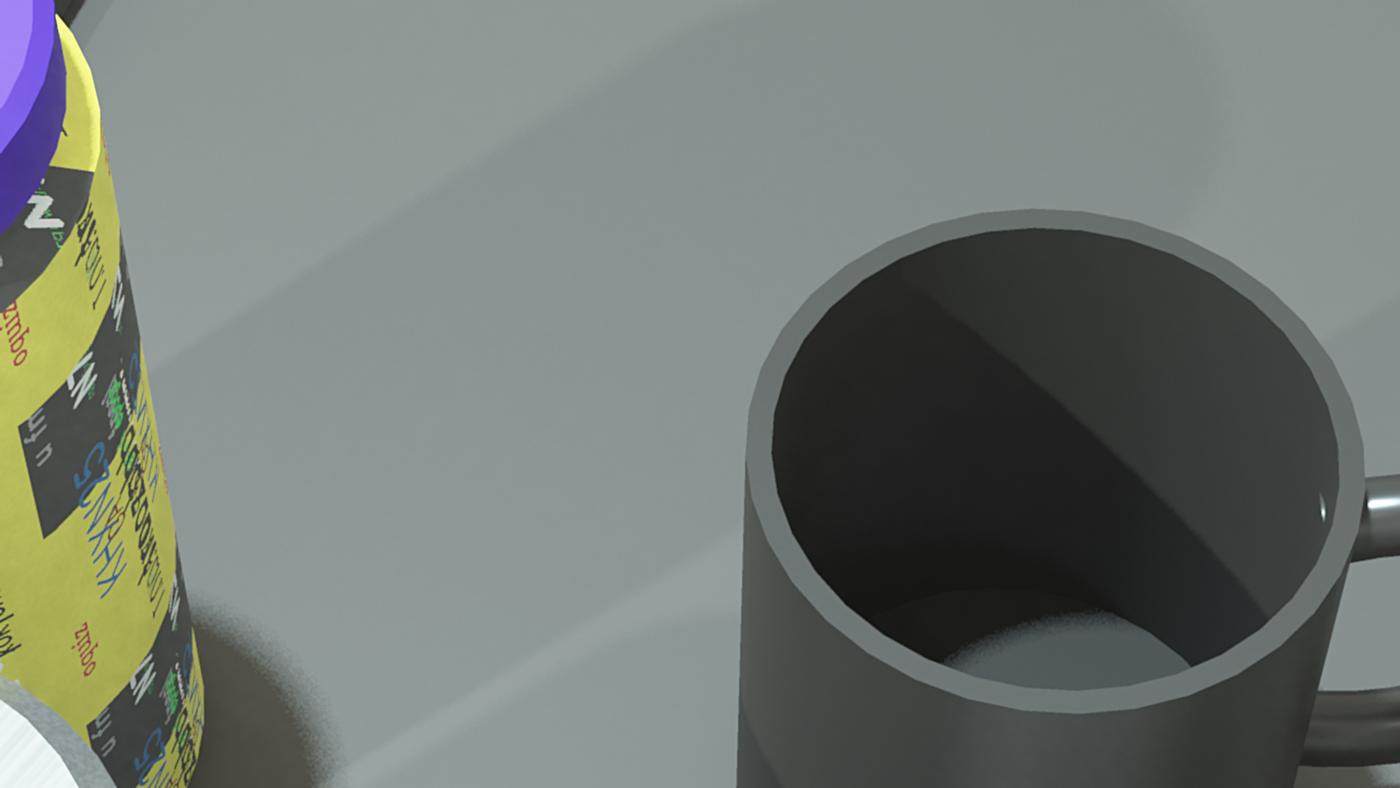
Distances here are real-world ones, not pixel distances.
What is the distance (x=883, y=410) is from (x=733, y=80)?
11.6 centimetres

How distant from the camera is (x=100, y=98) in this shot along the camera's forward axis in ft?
1.96

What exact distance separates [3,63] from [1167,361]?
0.16 meters

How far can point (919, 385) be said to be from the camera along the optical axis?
0.50m

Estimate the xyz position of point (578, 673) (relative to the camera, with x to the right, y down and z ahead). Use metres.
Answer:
(-0.017, 0.038, 0.537)

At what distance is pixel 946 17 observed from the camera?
1.997ft

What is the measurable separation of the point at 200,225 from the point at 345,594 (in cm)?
7.1

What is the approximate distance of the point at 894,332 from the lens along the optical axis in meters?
0.48

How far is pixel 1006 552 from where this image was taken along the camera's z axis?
53.3cm

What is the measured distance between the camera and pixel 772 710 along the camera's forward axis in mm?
474

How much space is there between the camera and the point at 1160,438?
0.50 meters

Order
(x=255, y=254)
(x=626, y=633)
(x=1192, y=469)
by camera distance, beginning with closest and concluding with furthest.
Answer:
(x=1192, y=469) < (x=626, y=633) < (x=255, y=254)

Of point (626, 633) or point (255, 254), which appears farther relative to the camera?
point (255, 254)

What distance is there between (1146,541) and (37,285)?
0.17 m

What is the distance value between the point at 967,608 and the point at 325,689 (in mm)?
89

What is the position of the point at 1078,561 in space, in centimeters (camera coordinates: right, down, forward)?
(5.2, 2.3, 53.2)

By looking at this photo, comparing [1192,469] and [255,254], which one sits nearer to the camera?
[1192,469]

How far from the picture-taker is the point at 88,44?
1.982ft

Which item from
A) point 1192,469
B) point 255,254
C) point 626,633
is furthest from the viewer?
point 255,254

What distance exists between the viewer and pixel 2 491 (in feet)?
1.43

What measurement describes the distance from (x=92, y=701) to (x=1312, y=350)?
0.15 meters

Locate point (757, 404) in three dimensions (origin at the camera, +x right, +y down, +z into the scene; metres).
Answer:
(0.007, 0.001, 0.460)

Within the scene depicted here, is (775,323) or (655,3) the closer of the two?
(775,323)
